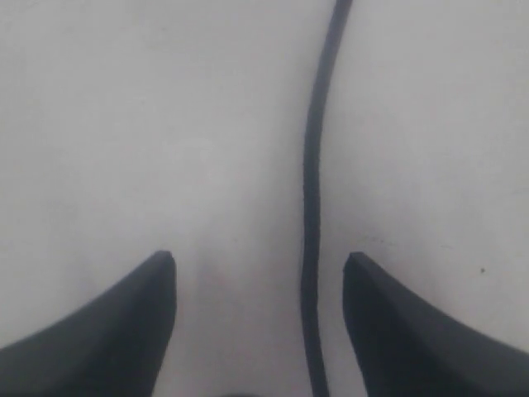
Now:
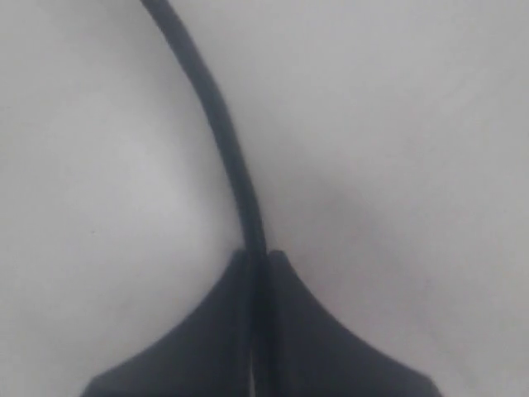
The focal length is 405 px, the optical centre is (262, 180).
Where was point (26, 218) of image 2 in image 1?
[511, 119]
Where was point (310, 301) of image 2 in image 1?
on the gripper
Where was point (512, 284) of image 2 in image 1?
out of view
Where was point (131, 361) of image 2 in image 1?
on the gripper
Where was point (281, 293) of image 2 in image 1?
on the gripper
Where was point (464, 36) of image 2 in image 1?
out of view
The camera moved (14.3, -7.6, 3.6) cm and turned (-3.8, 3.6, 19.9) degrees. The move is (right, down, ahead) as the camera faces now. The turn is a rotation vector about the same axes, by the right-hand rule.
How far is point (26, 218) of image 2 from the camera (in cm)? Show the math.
In image 1: (511, 119)
Lens distortion: small
Without the rotation = (511, 119) rotated by (3.8, -3.6, -19.9) degrees = (443, 18)
Disparity in x = 443 − 26 = 417 px
Pixels from centre = 443 − 262 = 181 px
Depth = (focal length × move right − pixels from centre × move ahead) / disparity = (405 × 14.3 − 181 × 3.6) / 417 = (5791.5 − 651.6) / 417 = 5139.9 / 417 = 12.3 cm
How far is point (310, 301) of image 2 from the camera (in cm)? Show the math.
In image 1: it moves with the camera, so can't triangulate
Depth by eye ≈ 8.7 cm
